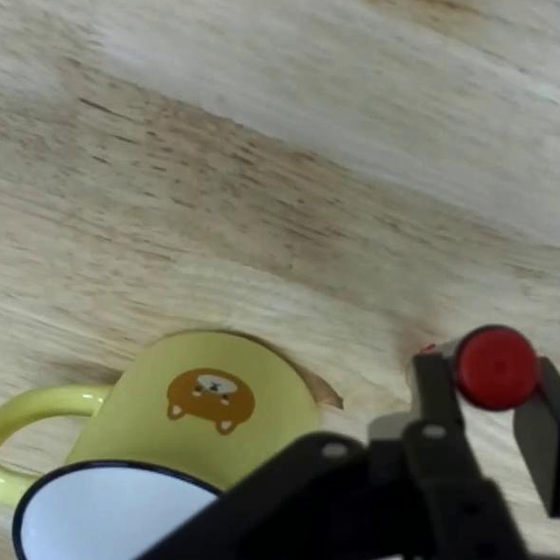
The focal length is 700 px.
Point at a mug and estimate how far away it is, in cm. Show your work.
Location: (207, 406)
Opposite edges: (12, 523), (260, 344)
Span in the image = sqrt((260 - 12)^2 + (523 - 344)^2) = 306 px
True span: about 10.6 cm
Depth = focal length * true span / span in the image = 700 * 10.6 / 306 = 24.2 cm
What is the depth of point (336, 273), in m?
0.269
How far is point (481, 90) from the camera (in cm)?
22.7
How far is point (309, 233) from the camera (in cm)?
26.2
